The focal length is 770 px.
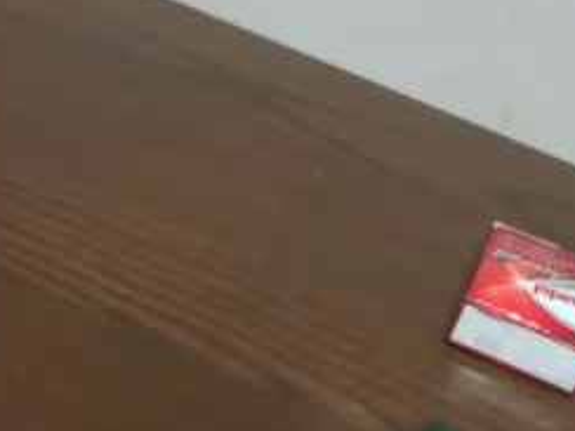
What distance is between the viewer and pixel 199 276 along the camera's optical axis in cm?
38.5

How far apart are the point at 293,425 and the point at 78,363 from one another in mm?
87

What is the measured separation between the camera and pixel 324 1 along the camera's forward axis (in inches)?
23.79

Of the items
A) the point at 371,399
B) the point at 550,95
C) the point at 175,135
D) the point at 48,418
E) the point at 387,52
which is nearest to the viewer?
the point at 48,418

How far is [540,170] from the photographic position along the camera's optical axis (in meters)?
0.559

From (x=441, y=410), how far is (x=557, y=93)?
313 millimetres

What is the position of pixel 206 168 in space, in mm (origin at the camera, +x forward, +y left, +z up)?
(465, 44, 27)

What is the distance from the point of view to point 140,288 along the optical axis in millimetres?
369

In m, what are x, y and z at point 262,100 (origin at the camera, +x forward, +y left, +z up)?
(0.553, 0.014, 0.080)

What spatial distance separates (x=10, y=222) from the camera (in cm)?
39.3

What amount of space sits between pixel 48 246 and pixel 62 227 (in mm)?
16

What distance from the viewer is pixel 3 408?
0.994 ft

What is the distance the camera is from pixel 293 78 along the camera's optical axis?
1.947 ft

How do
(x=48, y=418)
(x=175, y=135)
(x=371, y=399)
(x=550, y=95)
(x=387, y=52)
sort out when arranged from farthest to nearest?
(x=387, y=52)
(x=550, y=95)
(x=175, y=135)
(x=371, y=399)
(x=48, y=418)

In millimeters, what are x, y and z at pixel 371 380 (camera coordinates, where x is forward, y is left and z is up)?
(346, -38, -74)

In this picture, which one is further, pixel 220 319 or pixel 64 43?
pixel 64 43

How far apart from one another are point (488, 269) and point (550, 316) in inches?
1.55

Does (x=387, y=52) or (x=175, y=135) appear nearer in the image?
(x=175, y=135)

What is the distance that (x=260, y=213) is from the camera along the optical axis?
43.9 centimetres

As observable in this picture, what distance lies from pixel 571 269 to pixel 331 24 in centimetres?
30.9

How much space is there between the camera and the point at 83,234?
0.394 meters

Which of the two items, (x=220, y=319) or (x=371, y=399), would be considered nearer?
(x=371, y=399)

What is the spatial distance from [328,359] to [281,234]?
9.4 centimetres
